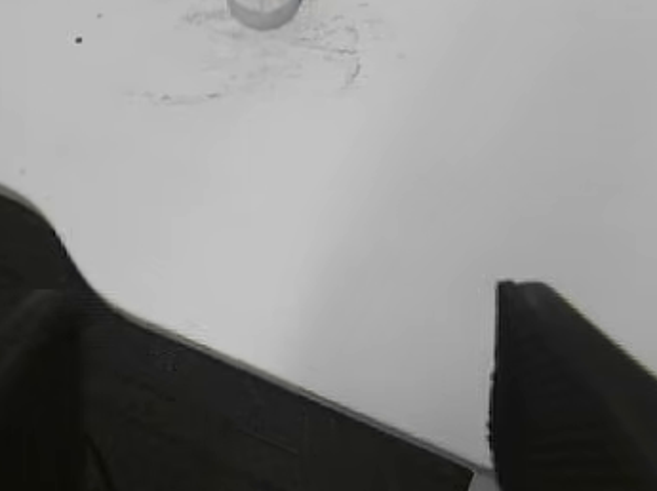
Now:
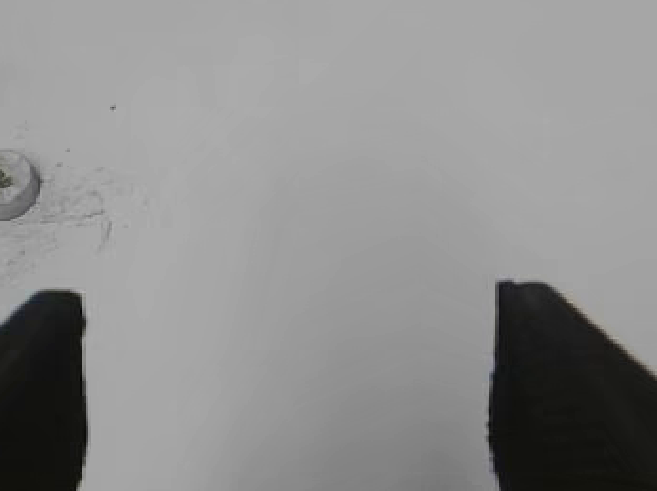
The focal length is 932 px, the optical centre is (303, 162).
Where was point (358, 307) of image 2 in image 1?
[592, 247]
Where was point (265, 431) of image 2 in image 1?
[452, 339]
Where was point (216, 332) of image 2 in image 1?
[433, 220]
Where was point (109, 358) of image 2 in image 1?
[319, 209]
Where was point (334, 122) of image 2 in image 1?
[634, 31]
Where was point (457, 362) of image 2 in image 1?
out of view
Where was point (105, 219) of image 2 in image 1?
[355, 62]
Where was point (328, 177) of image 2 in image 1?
[606, 93]
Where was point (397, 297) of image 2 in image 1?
[637, 252]
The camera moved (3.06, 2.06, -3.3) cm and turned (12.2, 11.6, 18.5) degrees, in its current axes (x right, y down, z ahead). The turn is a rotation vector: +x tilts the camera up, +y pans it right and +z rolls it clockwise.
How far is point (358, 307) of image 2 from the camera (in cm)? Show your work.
In image 1: (592, 247)
Lens distortion: small
Corrected for the turn = (592, 247) rotated by (-12.2, -11.6, -18.5) degrees = (447, 376)
Parallax in x = 447 - 358 = 89 px
Pixels from centre = 447 - 303 = 144 px
Depth = (focal length * move right - pixels from centre * move ahead) / parallax = (932 * 3.06 - 144 * (-3.3)) / 89 = (2851.92 - (-475.2)) / 89 = 3327.12 / 89 = 37.4 cm
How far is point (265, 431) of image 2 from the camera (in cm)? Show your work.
In image 1: (452, 339)
Lens distortion: small
Corrected for the turn = (452, 339) rotated by (-12.2, -11.6, -18.5) degrees = (351, 519)
Parallax in y = 519 - 431 = 88 px
Pixels from centre = 519 - 162 = 357 px
Depth = (focal length * move down - pixels from centre * move ahead) / parallax = (932 * 2.06 - 357 * (-3.3)) / 88 = (1919.92 - (-1178.1)) / 88 = 3098.02 / 88 = 35.2 cm
